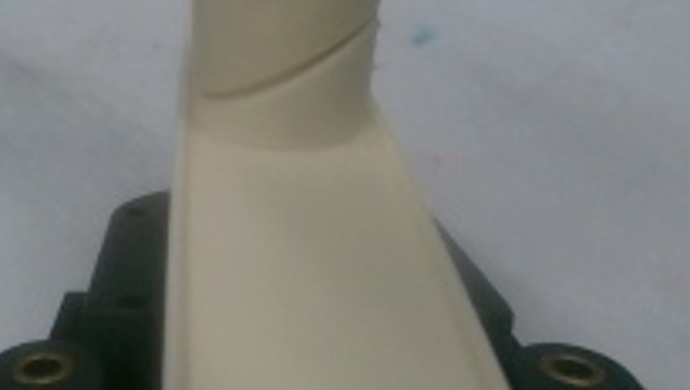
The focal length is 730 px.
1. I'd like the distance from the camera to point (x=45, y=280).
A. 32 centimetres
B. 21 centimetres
B. 21 centimetres
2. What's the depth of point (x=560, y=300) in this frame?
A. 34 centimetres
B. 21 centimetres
B. 21 centimetres
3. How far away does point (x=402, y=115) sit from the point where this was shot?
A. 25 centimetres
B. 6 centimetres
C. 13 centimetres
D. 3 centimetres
A. 25 centimetres
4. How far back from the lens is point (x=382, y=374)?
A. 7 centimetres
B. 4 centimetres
A. 7 centimetres
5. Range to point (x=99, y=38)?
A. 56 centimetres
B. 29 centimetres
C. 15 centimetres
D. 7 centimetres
B. 29 centimetres
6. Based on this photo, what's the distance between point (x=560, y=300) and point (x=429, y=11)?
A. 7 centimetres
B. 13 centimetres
B. 13 centimetres
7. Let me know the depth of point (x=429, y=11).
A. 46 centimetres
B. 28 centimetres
B. 28 centimetres
